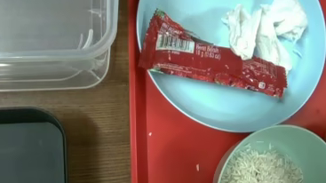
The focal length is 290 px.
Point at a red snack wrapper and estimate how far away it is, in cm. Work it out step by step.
Location: (211, 57)
Edge pixels: (145, 37), (287, 85)
Span in pixels = sqrt((287 - 145)^2 + (85 - 37)^2) = 150 px
True span ≈ 13.3 cm
Distance from the camera = focal length * true span / span in pixels = 290 * 13.3 / 150 = 25.7 cm
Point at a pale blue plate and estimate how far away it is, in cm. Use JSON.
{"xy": [201, 97], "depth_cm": 26.6}
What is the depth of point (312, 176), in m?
0.272
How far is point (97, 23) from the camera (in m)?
0.254
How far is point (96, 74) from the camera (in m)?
0.245
